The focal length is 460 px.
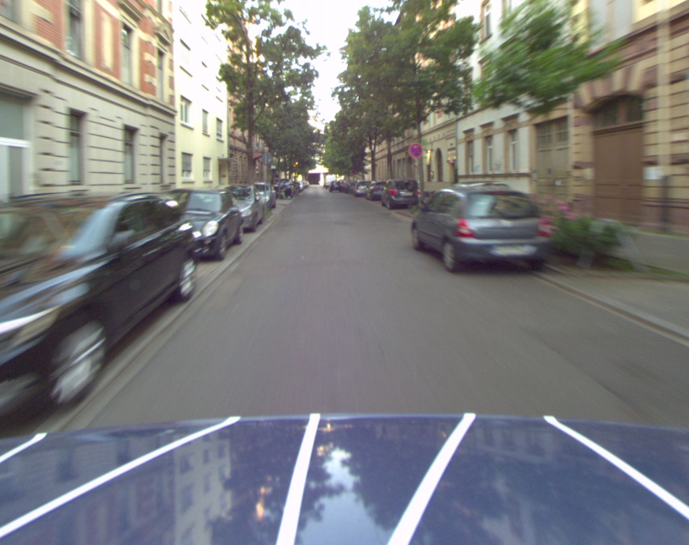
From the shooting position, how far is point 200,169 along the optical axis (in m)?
24.6

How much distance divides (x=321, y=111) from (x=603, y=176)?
4018 centimetres

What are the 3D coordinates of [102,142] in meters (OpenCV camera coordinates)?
(-7.40, -3.94, 13.00)

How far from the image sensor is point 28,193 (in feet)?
32.3

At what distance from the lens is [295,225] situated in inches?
680

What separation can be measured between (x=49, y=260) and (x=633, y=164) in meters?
13.9

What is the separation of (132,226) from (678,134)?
39.1 feet

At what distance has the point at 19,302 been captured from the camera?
3044 mm

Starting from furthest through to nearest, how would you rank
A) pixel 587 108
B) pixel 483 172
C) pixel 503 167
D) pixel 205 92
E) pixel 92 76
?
pixel 205 92, pixel 483 172, pixel 503 167, pixel 587 108, pixel 92 76

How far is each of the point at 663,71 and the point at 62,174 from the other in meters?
15.0

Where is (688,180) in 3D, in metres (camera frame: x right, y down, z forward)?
(7.72, -2.14, 10.62)

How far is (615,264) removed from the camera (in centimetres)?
852

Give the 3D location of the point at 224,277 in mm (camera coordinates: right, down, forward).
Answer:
(-2218, 42, 8400)

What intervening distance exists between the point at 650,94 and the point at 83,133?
15.0 metres

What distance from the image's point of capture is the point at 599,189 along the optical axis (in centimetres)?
1427

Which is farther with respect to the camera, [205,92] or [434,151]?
[434,151]

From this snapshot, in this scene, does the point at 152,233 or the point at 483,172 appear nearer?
the point at 152,233

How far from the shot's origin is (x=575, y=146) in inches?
569

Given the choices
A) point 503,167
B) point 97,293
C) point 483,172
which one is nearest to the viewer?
point 97,293

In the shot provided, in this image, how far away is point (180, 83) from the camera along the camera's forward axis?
802 inches

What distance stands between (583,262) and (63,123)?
12095mm

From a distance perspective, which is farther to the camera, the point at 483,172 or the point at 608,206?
the point at 483,172

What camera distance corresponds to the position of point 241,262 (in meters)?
9.90
